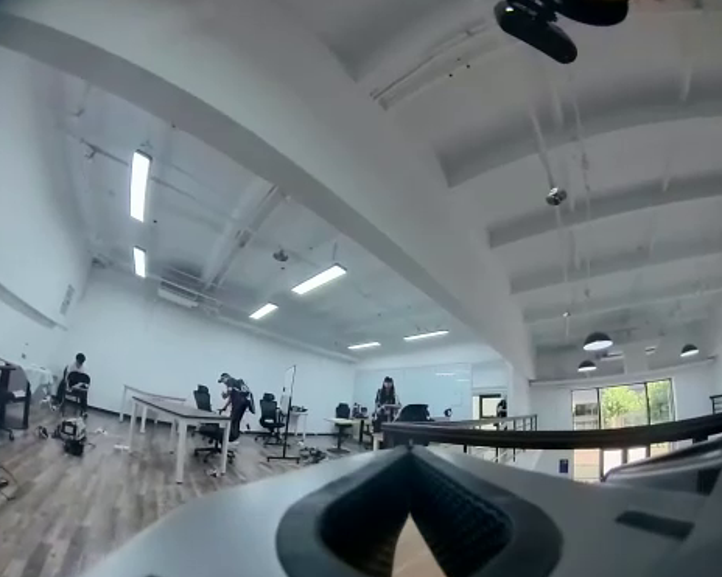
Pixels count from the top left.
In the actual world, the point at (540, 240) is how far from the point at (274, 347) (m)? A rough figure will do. Estimated: 6.35 metres.
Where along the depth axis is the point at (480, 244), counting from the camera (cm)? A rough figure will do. About 311 centimetres from the camera.
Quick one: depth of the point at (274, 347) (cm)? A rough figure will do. I'd say 596 centimetres.
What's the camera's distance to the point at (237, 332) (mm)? Estimated at 5476 millimetres.
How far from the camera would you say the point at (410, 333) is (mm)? 5924 millimetres, roughly.
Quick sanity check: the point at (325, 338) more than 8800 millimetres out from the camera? Nope.
